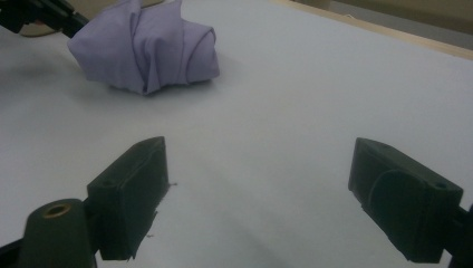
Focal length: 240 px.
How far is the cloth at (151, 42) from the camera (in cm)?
22.3
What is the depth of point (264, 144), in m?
0.21
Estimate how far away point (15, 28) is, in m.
0.24
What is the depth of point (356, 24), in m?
0.46
